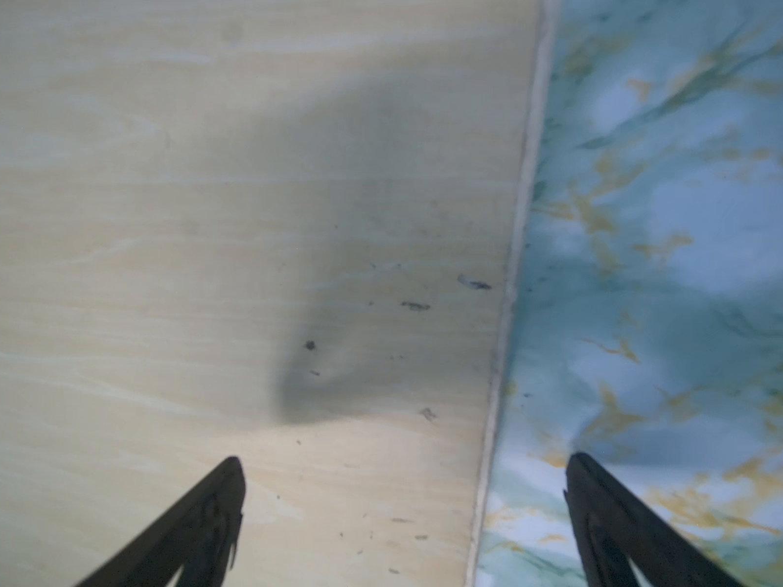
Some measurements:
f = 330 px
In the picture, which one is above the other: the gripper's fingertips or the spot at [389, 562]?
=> The gripper's fingertips appear above the spot at [389, 562] in the picture.
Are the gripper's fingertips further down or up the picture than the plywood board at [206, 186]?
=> The gripper's fingertips are further down in the picture.
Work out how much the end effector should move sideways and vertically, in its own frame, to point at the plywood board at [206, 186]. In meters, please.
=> The gripper should go 0.051 m left and 0.071 m up.
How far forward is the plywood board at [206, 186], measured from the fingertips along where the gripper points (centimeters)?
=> Approximately 2.6 cm.
